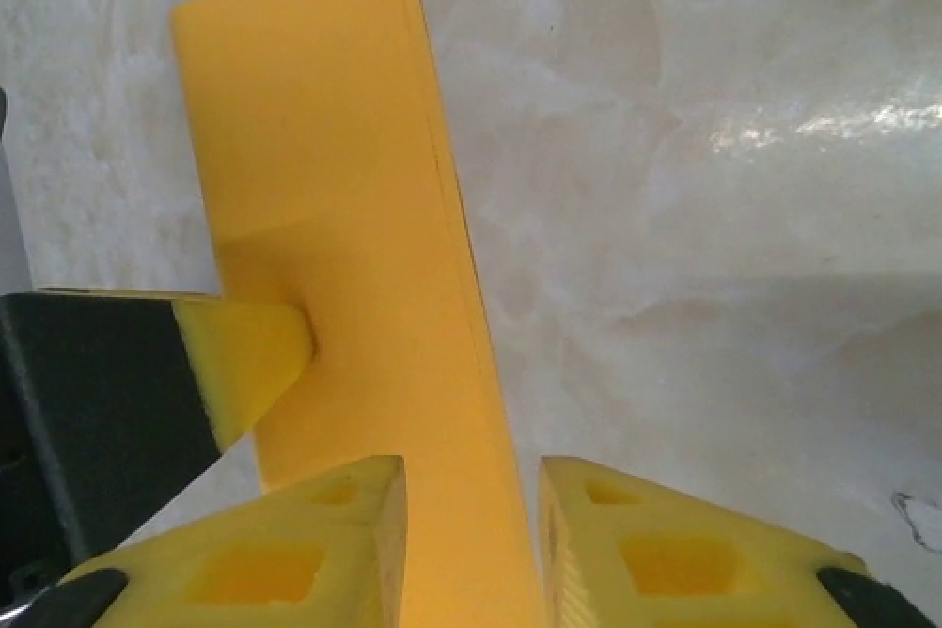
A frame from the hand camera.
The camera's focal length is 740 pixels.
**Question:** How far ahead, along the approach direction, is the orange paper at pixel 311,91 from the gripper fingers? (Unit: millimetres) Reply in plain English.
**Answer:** To be level with the orange paper at pixel 311,91, the gripper must still advance 123 millimetres.

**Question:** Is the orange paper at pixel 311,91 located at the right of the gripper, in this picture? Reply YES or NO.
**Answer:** NO.

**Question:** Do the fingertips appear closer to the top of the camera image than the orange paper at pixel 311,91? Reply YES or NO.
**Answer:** NO.

